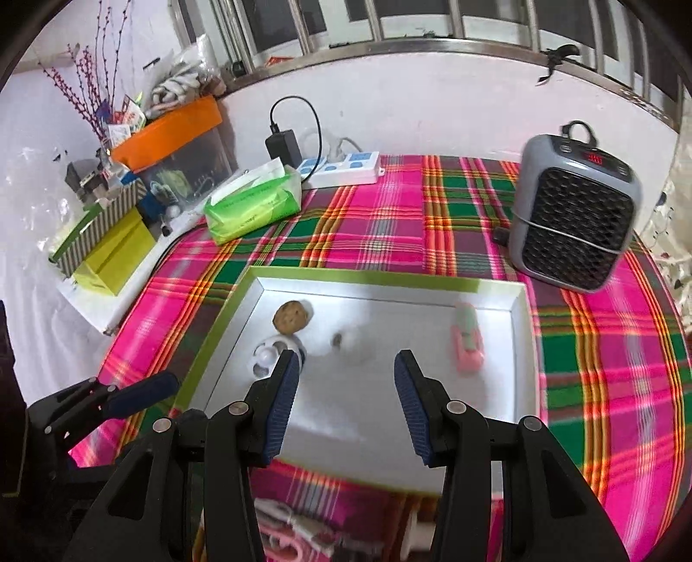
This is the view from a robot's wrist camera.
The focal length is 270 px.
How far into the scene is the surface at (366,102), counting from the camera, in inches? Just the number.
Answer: 15.7
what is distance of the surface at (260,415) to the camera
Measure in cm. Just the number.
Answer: 7.5
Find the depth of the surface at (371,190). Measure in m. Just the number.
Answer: 0.360
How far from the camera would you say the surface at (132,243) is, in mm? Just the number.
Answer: 374
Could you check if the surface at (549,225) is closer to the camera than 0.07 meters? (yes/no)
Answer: no
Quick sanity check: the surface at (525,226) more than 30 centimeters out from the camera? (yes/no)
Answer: no
